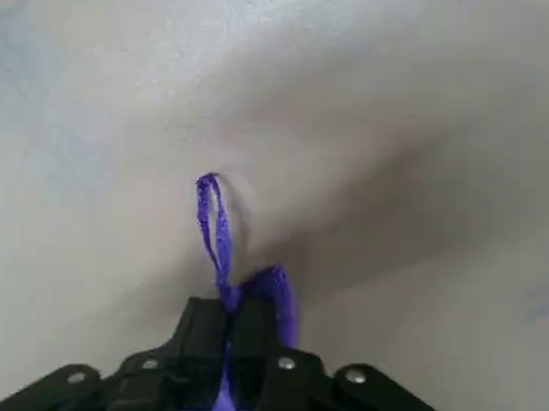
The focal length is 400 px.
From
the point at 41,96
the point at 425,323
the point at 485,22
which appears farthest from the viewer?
the point at 425,323

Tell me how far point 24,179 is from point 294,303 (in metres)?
0.139

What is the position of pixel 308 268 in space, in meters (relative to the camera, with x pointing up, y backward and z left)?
(-0.029, -0.186, -0.015)

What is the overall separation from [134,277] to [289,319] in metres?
0.077

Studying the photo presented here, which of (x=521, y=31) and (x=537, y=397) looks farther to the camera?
(x=537, y=397)

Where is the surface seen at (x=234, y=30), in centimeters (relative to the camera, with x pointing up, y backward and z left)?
(6.8, -15.4, 1.5)

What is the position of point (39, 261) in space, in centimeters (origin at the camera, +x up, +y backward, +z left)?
(-2.8, -19.7, 11.8)

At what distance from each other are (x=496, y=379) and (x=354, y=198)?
4.48 inches

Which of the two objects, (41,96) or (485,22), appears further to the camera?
(41,96)

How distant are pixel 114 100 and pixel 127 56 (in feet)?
0.063

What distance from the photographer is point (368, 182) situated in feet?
0.557

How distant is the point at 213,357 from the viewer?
0.109 m

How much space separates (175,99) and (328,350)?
0.450 ft

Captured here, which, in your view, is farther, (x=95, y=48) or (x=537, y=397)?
(x=537, y=397)

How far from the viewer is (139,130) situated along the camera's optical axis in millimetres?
170

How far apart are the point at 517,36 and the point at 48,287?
23.5 centimetres

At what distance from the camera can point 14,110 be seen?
0.562 feet

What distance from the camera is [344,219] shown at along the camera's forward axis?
0.176 m

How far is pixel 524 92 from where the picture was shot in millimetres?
153

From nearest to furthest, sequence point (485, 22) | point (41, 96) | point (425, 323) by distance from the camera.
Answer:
point (485, 22) → point (41, 96) → point (425, 323)

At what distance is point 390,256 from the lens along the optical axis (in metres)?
0.180

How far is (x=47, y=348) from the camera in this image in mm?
214

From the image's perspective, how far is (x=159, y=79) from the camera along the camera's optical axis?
6.38 inches
